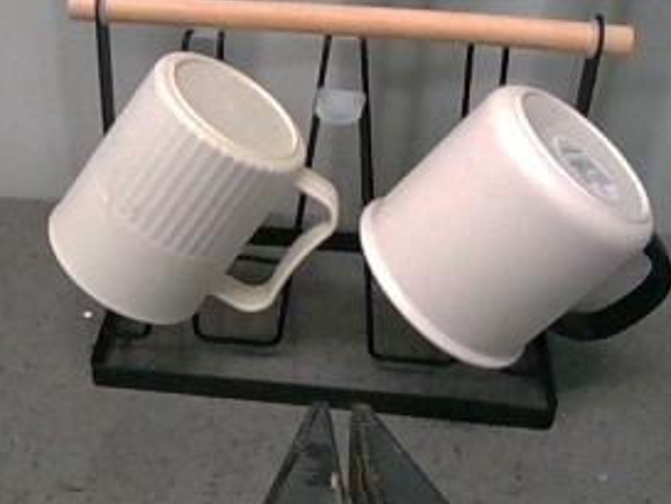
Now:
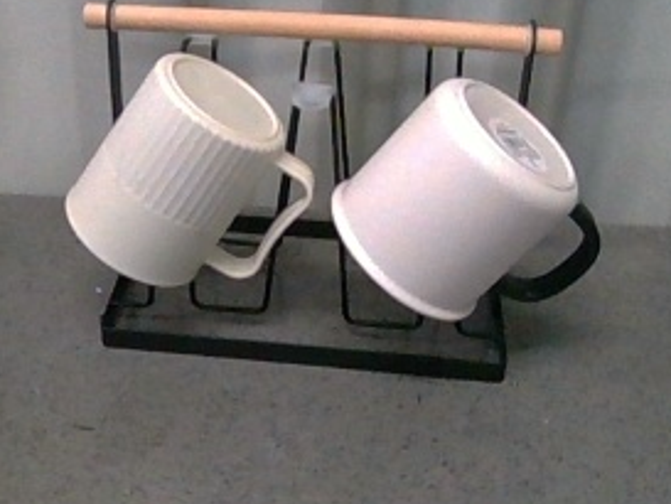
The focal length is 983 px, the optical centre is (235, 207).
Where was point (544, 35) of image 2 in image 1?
[612, 34]
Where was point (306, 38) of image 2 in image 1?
[328, 32]
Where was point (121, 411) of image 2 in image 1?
[115, 467]
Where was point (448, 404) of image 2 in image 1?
[490, 457]
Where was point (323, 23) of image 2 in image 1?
[348, 17]
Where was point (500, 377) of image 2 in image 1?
[548, 423]
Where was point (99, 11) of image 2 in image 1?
[87, 0]
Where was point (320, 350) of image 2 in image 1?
[342, 392]
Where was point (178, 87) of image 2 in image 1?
[180, 96]
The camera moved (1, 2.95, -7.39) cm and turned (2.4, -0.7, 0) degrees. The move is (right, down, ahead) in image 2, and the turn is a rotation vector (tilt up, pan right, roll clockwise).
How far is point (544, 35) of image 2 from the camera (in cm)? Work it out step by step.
Same point in image 1: (612, 34)
Lens distortion: small
Corrected for the turn = (612, 34) rotated by (-2.4, 0.7, 0) degrees = (623, 75)
Shift in x = 623 - 544 = 79 px
Pixels from centre = 623 - 235 = 388 px
Depth = (focal length * move right - pixels from centre * move ahead) / shift = (983 * 1 - 388 * (-7.39)) / 79 = (983 - (-2867.32)) / 79 = 3850.32 / 79 = 48.7 cm
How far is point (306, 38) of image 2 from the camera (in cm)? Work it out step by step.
Same point in image 1: (328, 32)
Lens distortion: small
Corrected for the turn = (328, 32) rotated by (-2.4, 0.7, 0) degrees = (339, 74)
Shift in y = 74 - 38 = 36 px
Pixels from centre = 74 - 207 = -133 px
Depth = (focal length * move down - pixels from centre * move ahead) / shift = (983 * 2.95 - (-133) * (-7.39)) / 36 = (2899.85 - 982.87) / 36 = 1916.98 / 36 = 53.2 cm
